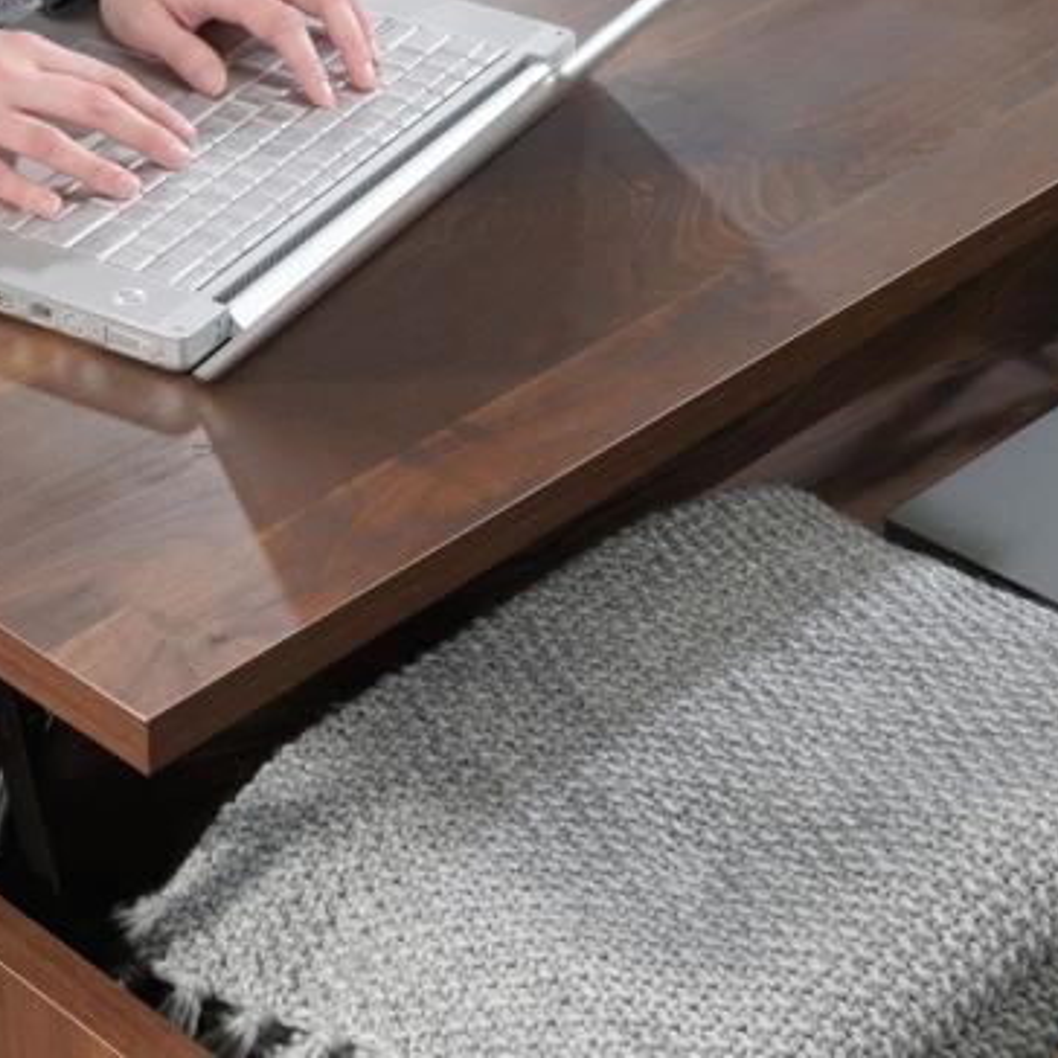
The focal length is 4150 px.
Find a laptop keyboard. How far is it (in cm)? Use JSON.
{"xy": [254, 158], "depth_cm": 165.5}
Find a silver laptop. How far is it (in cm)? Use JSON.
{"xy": [239, 172], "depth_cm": 164.5}
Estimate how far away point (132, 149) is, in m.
1.651
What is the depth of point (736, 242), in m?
1.638
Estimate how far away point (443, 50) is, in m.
1.732
